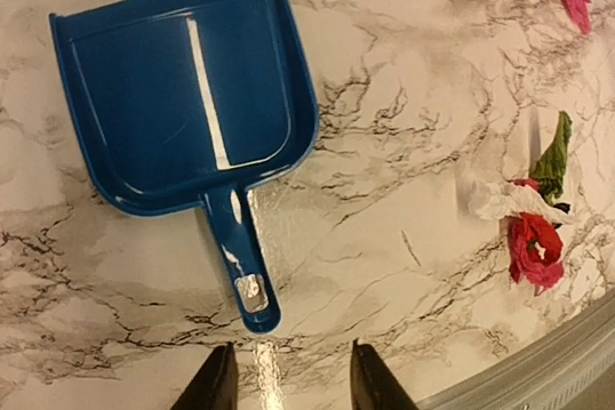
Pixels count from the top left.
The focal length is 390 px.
What's the grasp width for the handle in cm? Number only.
2.0
Work out how far the green scrap is from the camera's viewpoint. [cm] Number only.
24.9
